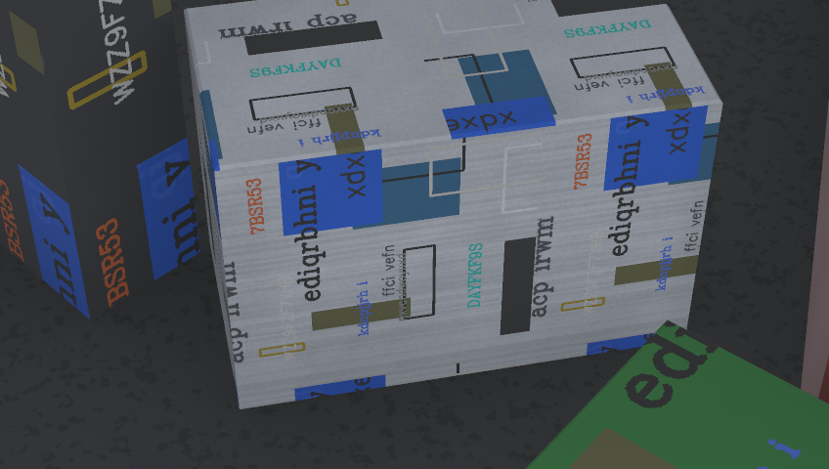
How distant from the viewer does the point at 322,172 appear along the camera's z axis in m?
0.373

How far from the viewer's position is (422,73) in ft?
1.282

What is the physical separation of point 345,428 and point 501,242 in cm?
6.2

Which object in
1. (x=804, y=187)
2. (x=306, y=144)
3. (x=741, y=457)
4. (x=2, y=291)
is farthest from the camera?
(x=804, y=187)

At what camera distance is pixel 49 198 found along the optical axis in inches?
16.61

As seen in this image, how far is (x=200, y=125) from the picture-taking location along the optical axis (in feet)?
1.332

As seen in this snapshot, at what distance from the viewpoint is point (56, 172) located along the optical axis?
1.346 feet

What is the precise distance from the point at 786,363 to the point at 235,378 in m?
0.142

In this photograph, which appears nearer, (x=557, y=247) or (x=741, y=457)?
(x=741, y=457)

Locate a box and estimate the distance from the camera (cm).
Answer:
(445,184), 38.3 cm

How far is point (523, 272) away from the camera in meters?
0.407

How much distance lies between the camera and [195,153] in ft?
1.622

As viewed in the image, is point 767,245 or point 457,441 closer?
point 457,441

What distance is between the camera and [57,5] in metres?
0.379

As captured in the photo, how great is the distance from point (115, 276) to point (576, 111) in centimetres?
13.7

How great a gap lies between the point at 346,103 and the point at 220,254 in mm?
49

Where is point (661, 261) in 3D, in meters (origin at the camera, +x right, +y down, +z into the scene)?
(0.062, 0.007, 0.415)

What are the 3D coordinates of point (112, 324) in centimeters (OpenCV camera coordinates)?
(-8.0, 2.4, 44.2)
